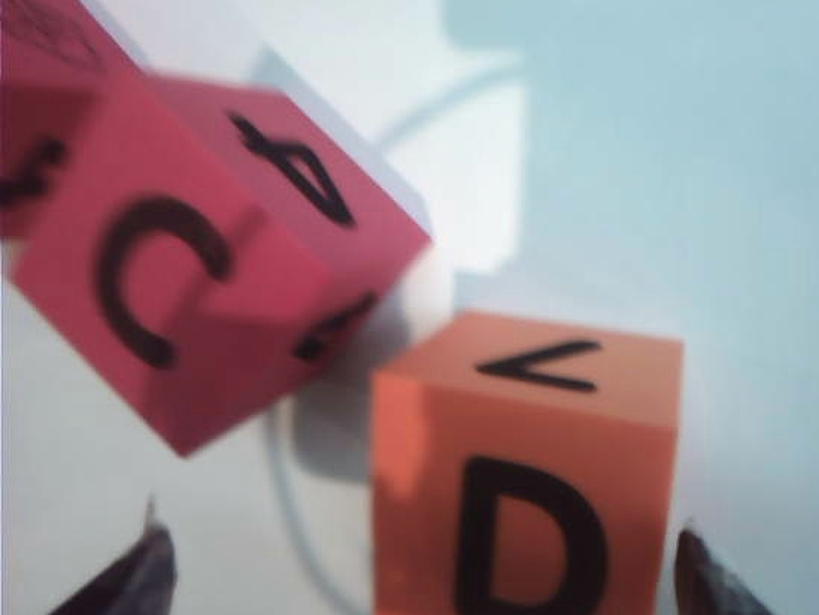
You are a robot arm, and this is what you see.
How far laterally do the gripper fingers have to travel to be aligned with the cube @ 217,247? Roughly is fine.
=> left: 4 cm
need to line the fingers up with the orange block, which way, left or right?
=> right
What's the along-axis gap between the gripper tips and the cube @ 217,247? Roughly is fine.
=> 4 cm
